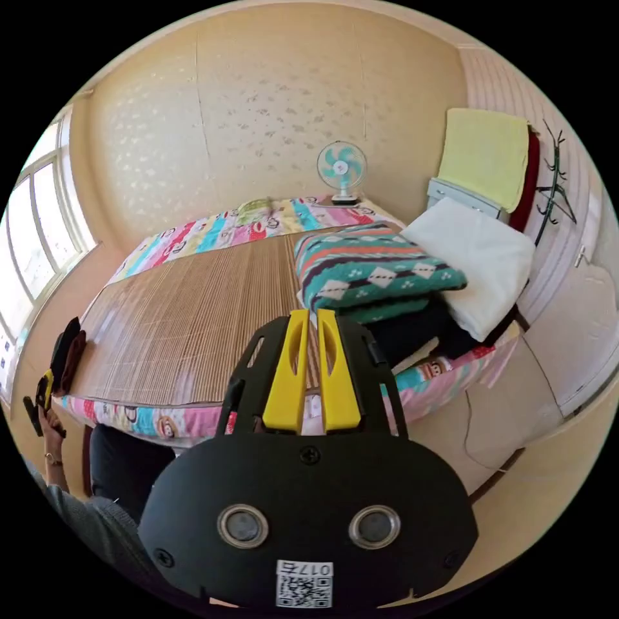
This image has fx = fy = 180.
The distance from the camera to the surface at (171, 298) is 61 cm.
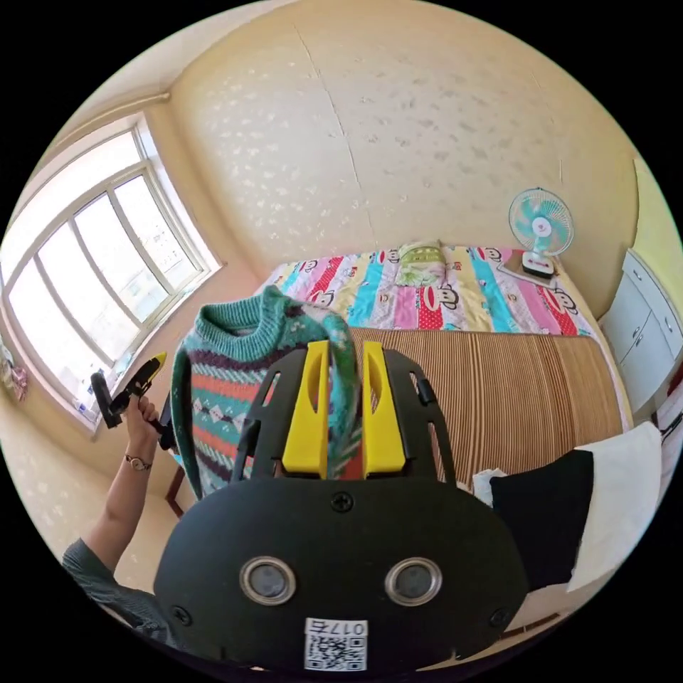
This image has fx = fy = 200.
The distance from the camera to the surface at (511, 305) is 70 cm.
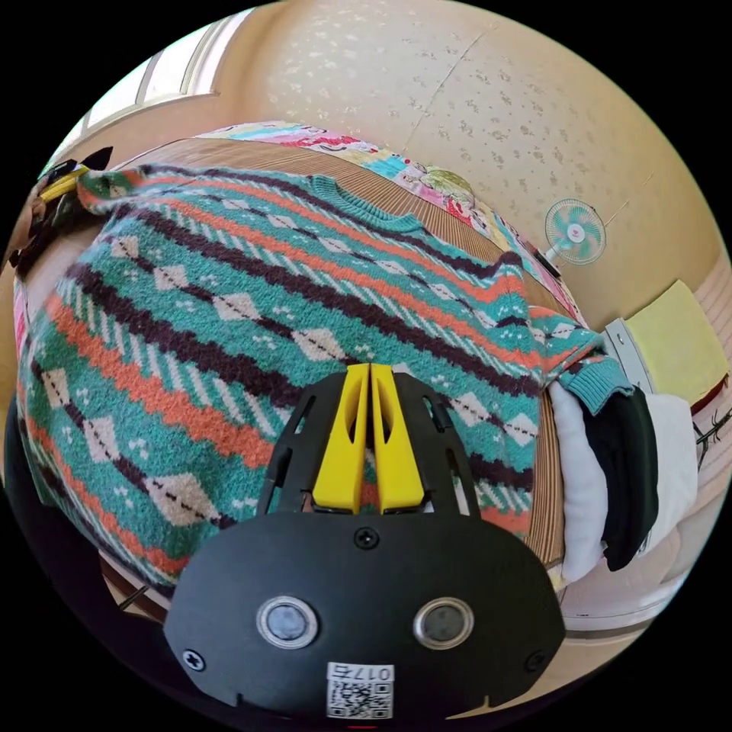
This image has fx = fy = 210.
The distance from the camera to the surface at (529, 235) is 98 cm.
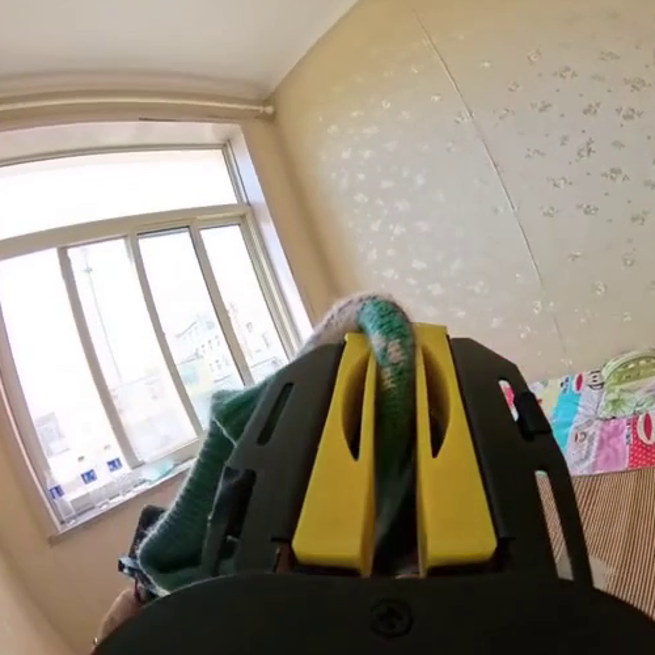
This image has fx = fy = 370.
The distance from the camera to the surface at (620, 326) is 127 cm.
